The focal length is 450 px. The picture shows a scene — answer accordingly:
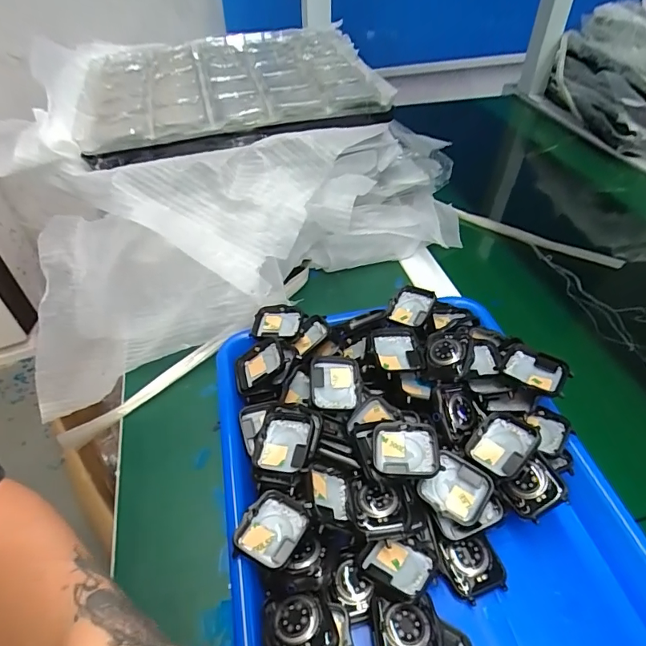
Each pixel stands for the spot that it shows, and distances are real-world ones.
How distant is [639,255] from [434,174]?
463 mm

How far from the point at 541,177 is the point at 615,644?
2.683ft

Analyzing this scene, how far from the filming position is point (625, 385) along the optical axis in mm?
949

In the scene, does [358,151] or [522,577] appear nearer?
[522,577]

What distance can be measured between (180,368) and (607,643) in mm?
354

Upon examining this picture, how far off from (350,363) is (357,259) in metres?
0.181

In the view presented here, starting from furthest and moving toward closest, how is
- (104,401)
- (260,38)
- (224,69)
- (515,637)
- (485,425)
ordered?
1. (260,38)
2. (224,69)
3. (104,401)
4. (485,425)
5. (515,637)

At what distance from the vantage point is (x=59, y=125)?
40.0cm

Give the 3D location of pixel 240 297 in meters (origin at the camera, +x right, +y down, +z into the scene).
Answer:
(-0.073, -0.022, 0.395)

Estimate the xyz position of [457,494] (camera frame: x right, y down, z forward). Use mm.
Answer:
(90, 115, 301)

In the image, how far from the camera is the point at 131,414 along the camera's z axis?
0.385 m

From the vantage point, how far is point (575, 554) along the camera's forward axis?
28.7 centimetres

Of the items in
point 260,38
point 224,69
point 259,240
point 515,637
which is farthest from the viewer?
point 260,38

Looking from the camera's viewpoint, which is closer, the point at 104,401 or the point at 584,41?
the point at 104,401

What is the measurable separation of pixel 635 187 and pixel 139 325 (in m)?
0.725

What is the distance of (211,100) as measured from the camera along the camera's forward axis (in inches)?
17.88

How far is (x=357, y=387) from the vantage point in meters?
0.336

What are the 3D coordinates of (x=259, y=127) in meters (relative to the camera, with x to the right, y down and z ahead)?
(-0.058, -0.177, 0.407)

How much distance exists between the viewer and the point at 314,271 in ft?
1.644

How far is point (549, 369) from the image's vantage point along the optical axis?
33.5 cm

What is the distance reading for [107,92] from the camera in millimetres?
484

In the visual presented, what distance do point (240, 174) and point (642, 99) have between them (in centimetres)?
60.0

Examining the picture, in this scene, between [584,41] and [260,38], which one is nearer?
[260,38]
